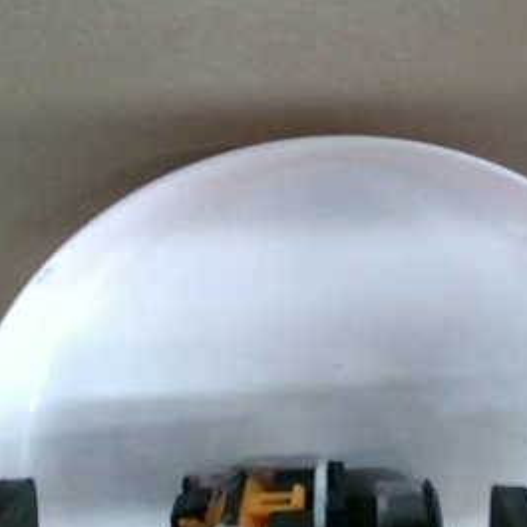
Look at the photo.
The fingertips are 41 mm off the table.
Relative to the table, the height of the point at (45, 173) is 0 mm.
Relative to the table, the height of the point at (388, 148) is 17 mm.
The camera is 189 mm above the table.
